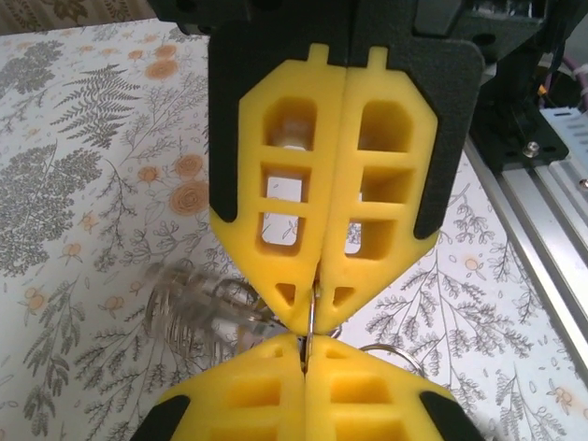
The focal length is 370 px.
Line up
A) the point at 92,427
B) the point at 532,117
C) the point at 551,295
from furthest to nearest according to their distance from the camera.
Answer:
the point at 532,117
the point at 551,295
the point at 92,427

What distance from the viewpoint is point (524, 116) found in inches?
13.31

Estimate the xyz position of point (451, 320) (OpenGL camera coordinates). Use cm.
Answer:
(10.9, -6.9, -24.9)

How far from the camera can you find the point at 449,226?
0.292 m

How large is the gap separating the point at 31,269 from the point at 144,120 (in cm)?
18.5

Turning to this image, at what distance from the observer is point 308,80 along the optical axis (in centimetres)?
6.9

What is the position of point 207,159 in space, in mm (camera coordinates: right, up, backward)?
(-84, 59, -353)

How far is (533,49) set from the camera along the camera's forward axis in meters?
0.296

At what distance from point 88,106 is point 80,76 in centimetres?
7.0

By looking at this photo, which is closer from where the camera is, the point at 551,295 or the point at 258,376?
the point at 258,376

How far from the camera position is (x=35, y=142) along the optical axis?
38.6cm

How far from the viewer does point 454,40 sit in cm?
6.7

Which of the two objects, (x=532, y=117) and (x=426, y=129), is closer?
(x=426, y=129)

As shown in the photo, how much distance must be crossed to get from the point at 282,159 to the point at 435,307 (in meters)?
0.220

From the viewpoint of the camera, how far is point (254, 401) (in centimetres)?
7.4

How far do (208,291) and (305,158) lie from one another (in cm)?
22.1

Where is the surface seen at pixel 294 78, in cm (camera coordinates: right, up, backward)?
(0.0, 2.7, -6.9)

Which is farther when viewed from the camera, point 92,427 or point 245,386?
point 92,427

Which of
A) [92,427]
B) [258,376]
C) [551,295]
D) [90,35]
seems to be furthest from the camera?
[90,35]

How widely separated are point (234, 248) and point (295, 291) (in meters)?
0.017

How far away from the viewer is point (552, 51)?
29.7 cm

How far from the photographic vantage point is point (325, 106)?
70 mm
